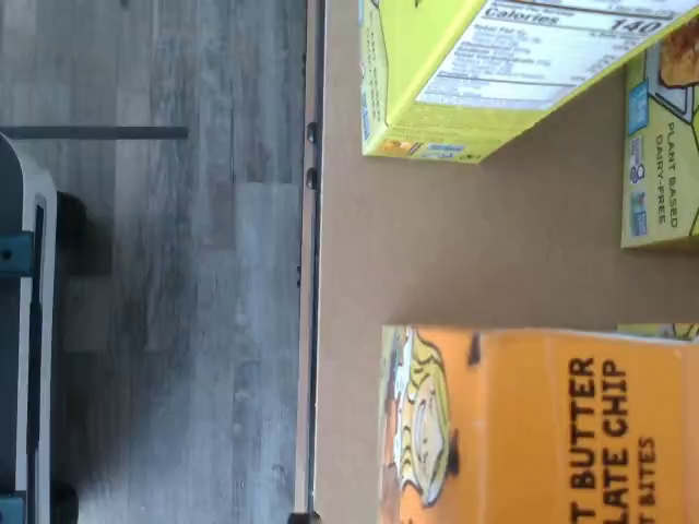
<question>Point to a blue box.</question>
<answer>I can't answer that: there isn't a blue box in the photo.</answer>
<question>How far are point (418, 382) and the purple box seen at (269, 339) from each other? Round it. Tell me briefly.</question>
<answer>This photo doesn't show any purple box.</answer>
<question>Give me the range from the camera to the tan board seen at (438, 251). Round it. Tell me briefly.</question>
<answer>The tan board seen at (438, 251) lies at roughly 26 centimetres from the camera.</answer>
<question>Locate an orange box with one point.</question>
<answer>(546, 426)</answer>
